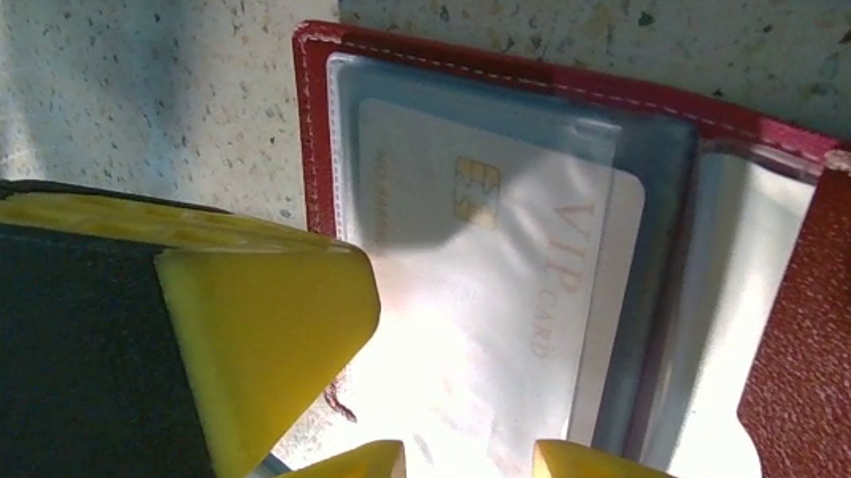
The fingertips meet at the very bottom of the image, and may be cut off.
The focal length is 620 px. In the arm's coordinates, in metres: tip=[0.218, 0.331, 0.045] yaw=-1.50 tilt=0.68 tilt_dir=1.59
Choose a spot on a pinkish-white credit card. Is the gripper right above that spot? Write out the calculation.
Pinkish-white credit card: at (497, 313)
Where the gripper would land: (550, 393)
Error right in the image: about -0.011 m
Error up in the image: about 0.013 m
Image right, in the arm's axes = (cos(yaw), sin(yaw)) = (cos(-1.50), sin(-1.50)) = (0.071, -0.997)
Image up, in the arm's axes = (-sin(yaw), cos(yaw)) = (0.997, 0.071)
Move = error right * image right + error up * image up = -0.011 * (0.071, -0.997) + 0.013 * (0.997, 0.071) = (0.012, 0.012) m
Target = tip + move = (0.218, 0.331) + (0.012, 0.012) = (0.230, 0.343) m
Distance to move = sqrt(0.012^2 + 0.012^2) = 0.017 m
Lined up (within 0.02 m)? 0.017 < 0.02, so yes
